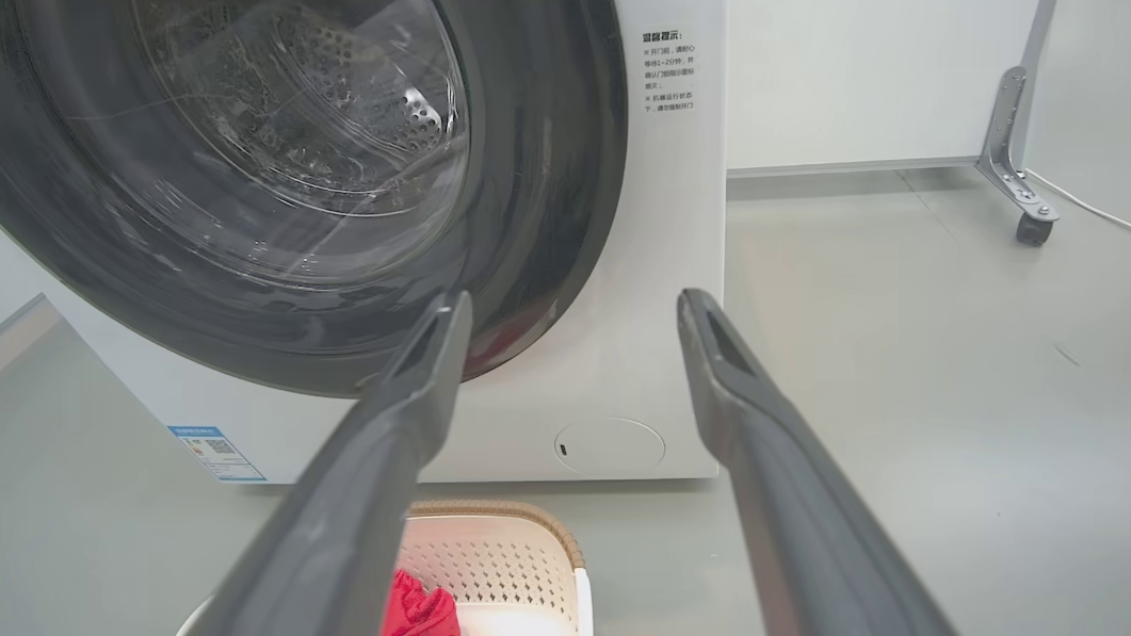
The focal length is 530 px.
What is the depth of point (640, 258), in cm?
39.1
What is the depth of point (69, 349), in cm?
102.1
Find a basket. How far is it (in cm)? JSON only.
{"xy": [489, 549], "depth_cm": 46.2}
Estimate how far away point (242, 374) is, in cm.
45.7
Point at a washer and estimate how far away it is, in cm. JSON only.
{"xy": [314, 96], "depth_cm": 39.1}
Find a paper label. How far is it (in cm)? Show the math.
Pixel: (664, 46)
Endpoints: (668, 27), (668, 115)
Size in the image = 115 - 27 = 88 px
Actual size ~ 4.9 cm
Depth = focal length * actual size / size in the image = 530 * 4.9 / 88 = 29.5 cm
